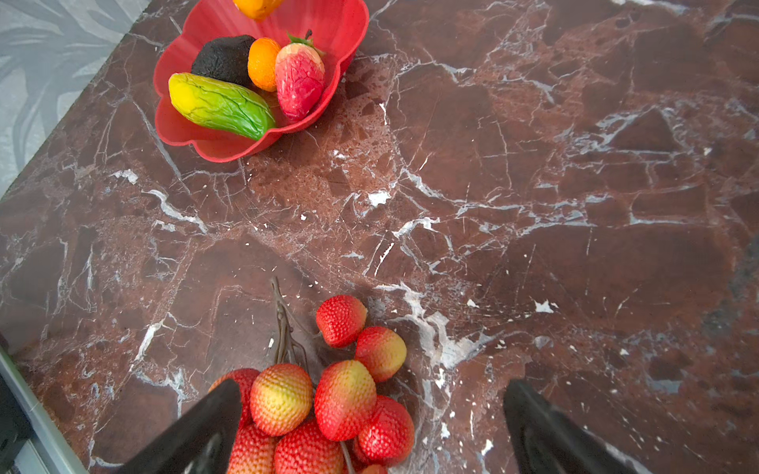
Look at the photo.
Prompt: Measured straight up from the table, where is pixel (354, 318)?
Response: 1.2 inches.

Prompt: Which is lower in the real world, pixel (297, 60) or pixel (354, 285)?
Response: Pixel (354, 285).

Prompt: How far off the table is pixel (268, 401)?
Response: 3.1 inches.

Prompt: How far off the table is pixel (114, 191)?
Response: 0.0 inches.

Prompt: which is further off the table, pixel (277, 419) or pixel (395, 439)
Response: Pixel (277, 419).

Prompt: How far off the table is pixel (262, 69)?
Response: 1.6 inches.

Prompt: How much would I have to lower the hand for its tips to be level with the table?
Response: 5.0 inches.

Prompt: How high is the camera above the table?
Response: 9.0 inches.

